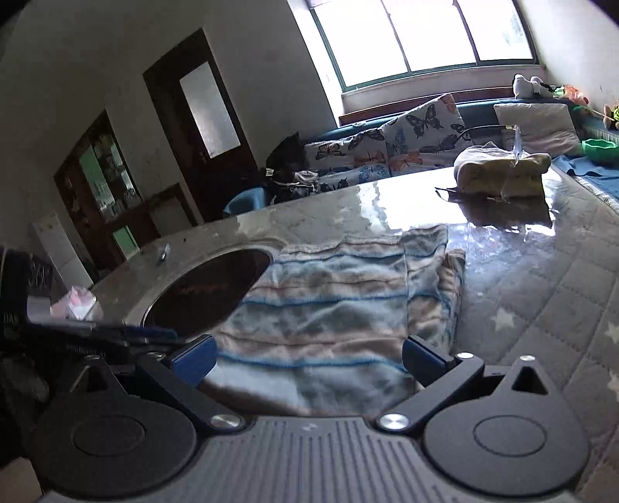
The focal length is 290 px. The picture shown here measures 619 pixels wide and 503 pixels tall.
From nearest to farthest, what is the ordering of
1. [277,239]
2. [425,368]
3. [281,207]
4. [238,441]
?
1. [238,441]
2. [425,368]
3. [277,239]
4. [281,207]

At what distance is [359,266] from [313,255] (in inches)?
2.52

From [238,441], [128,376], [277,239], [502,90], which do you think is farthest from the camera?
[502,90]

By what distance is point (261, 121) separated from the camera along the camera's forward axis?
7.009 feet

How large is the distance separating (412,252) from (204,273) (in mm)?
364

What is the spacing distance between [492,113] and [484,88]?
0.510m

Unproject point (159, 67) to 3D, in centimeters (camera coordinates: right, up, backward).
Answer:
(-146.8, 199.1, -204.7)

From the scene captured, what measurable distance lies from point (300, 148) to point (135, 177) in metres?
2.164

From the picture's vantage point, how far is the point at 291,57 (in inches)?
69.66

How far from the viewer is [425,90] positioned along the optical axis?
81.04 inches

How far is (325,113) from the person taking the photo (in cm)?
197.0

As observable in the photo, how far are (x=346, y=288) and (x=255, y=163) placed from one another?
238.3cm

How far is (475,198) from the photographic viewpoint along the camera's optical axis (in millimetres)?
372

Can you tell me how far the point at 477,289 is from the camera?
223 millimetres

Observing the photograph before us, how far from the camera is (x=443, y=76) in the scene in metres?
1.927

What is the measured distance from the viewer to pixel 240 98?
6.754 feet

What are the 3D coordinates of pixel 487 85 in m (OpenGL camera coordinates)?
(1.589, 1.625, -1.797)

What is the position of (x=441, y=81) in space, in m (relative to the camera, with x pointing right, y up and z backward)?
(1.181, 1.660, -1.960)

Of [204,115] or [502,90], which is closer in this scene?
[502,90]

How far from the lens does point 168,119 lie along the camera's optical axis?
2.406m

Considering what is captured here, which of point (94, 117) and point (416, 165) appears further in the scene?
point (94, 117)

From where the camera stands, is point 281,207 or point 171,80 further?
point 171,80

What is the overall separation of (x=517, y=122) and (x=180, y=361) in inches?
82.52
